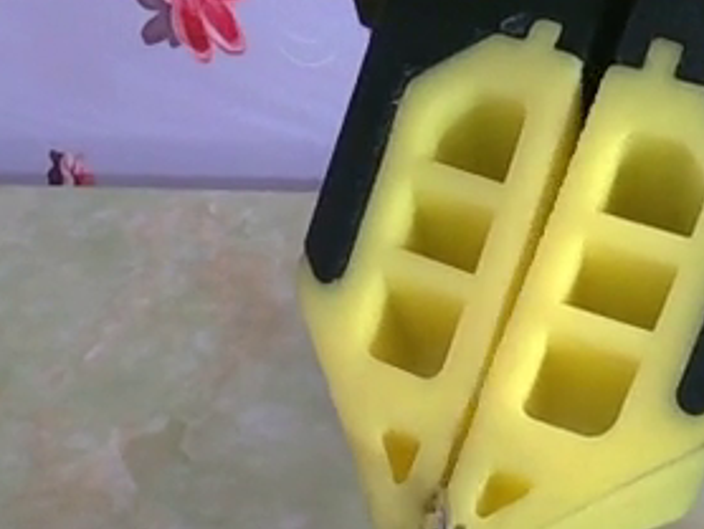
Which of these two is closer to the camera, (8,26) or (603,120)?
(603,120)

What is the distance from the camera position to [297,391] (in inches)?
18.27

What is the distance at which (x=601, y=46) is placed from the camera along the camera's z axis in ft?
0.384

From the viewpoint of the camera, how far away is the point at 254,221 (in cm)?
63.7

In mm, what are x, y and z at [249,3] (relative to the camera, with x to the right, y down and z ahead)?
(-68, -174, 682)

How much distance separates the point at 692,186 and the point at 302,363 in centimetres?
38.8

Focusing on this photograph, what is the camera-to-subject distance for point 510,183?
11.3 centimetres

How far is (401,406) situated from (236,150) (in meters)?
0.634

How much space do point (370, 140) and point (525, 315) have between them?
0.093 feet

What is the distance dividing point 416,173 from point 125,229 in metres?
0.541

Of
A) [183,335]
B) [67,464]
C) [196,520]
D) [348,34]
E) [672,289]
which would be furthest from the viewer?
[348,34]

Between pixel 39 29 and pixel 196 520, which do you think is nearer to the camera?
pixel 196 520

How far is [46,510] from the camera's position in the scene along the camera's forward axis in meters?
0.397

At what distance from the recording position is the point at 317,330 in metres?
0.118

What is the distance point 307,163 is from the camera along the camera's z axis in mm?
727

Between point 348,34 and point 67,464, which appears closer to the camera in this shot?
point 67,464

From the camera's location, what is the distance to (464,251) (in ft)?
0.395

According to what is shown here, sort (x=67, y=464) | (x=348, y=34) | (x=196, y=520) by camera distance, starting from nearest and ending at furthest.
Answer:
1. (x=196, y=520)
2. (x=67, y=464)
3. (x=348, y=34)

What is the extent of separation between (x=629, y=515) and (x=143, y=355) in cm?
41.3

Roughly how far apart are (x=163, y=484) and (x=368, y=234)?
12.40 inches

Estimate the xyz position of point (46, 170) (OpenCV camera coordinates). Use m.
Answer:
(-0.229, -0.070, 0.766)

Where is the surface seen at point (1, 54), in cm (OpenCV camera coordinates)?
(-24.9, -14.9, 72.9)

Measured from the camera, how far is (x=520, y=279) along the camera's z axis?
4.44 inches
